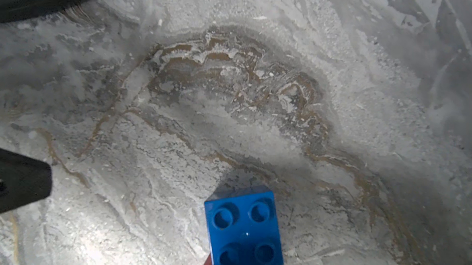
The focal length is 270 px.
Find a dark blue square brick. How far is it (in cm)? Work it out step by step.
Position in the image: (243, 228)
Opposite edges: (209, 236), (278, 226)
Apparent size = √((278 - 209)² + (236 - 226)²) = 70 px
True size ≈ 2.7 cm
Depth = focal length · true size / apparent size = 270 · 2.7 / 70 = 10.4 cm
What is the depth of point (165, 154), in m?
0.14
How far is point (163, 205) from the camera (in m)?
0.14
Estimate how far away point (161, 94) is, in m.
0.15
